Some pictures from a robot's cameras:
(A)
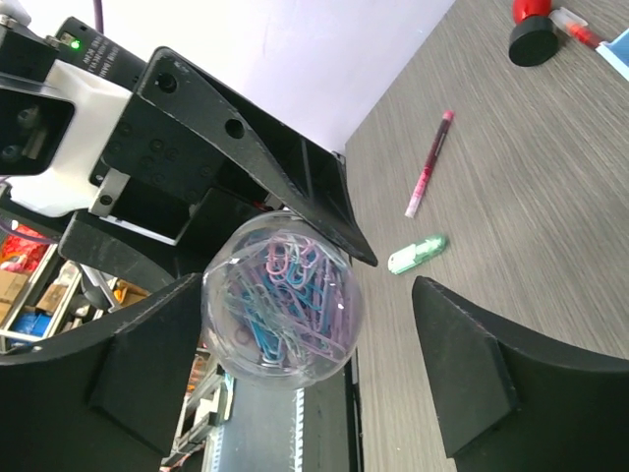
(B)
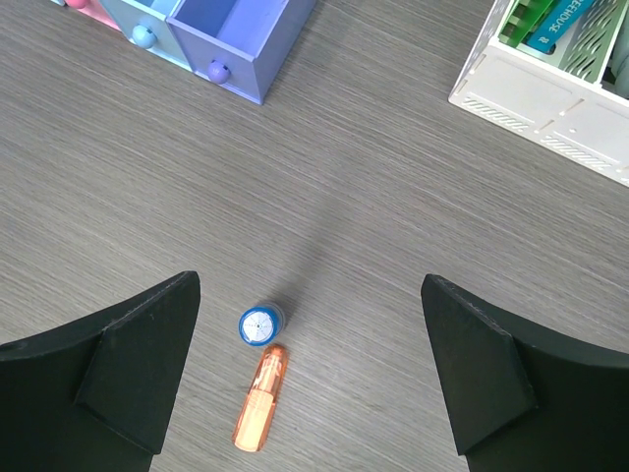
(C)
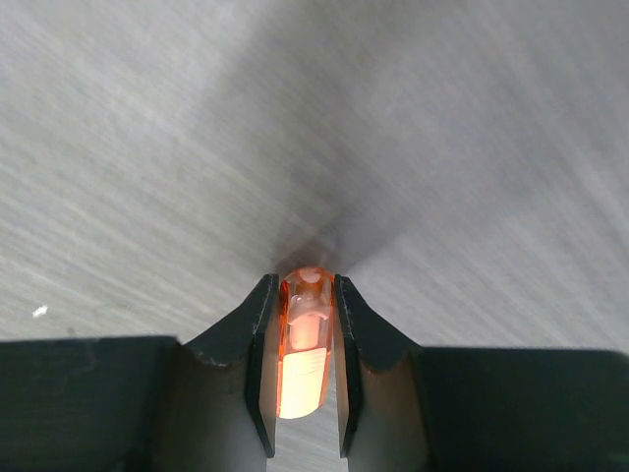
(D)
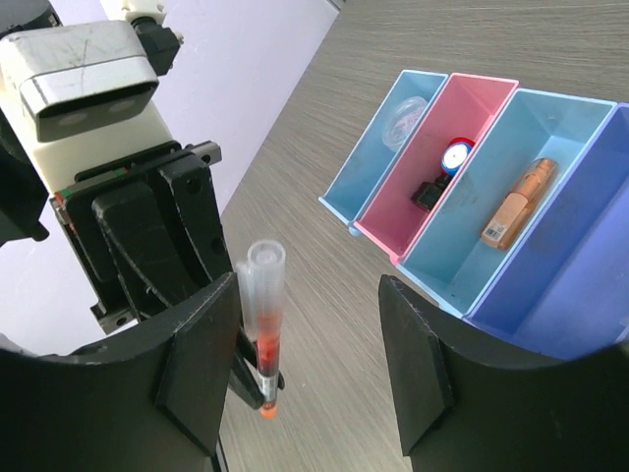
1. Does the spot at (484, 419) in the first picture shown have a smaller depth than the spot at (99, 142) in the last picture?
Yes
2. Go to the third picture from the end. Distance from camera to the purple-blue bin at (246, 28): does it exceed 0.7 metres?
No
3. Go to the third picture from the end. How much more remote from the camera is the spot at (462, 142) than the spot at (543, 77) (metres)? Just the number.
0.077
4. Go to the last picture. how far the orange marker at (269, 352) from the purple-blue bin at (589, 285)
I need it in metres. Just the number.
0.240
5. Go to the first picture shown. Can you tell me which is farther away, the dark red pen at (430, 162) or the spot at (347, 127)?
spot at (347, 127)
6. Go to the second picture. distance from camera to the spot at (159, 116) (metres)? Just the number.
0.360
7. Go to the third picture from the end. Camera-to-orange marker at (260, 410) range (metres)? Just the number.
0.313
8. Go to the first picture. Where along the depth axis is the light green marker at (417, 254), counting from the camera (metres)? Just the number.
0.430
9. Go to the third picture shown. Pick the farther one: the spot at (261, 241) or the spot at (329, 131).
spot at (261, 241)
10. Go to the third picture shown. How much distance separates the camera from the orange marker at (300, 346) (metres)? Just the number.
0.150
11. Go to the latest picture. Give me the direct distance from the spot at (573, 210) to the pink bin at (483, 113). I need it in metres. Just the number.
0.158
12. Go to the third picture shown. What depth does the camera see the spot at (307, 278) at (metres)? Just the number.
0.138
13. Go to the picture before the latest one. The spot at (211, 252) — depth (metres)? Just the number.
0.146
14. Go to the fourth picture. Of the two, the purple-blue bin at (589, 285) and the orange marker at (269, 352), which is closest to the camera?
orange marker
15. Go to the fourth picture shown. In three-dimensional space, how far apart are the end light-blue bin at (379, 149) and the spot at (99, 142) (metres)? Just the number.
0.316
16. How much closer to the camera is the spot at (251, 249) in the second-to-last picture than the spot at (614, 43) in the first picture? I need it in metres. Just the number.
0.082
